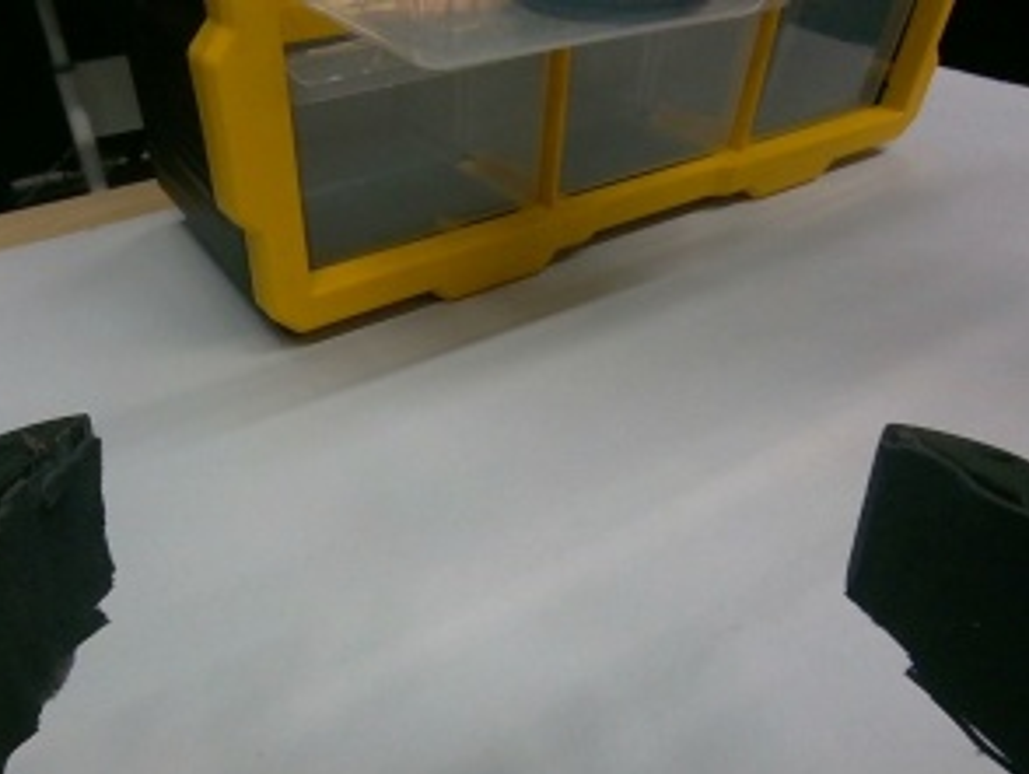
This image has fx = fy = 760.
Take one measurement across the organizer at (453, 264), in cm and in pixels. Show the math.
Physical size ≈ 34.6 cm
Opposite edges: (159, 166), (831, 166)
Apparent size = 831 - 159 = 672 px
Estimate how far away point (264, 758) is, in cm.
17.3
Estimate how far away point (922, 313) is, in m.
0.309
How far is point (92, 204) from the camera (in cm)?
42.2
